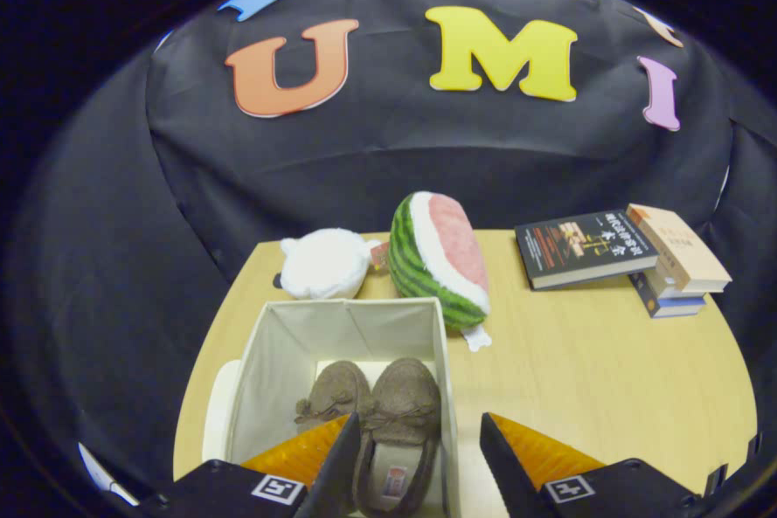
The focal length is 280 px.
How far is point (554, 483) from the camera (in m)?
0.06
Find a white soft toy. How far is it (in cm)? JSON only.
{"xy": [327, 263], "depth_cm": 40.5}
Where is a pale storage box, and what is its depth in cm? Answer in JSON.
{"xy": [311, 333], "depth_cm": 31.6}
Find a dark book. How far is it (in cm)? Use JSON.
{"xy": [583, 248], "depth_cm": 46.7}
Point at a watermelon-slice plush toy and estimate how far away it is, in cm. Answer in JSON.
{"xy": [435, 254], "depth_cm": 37.6}
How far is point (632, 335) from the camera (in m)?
0.41
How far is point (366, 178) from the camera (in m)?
0.61
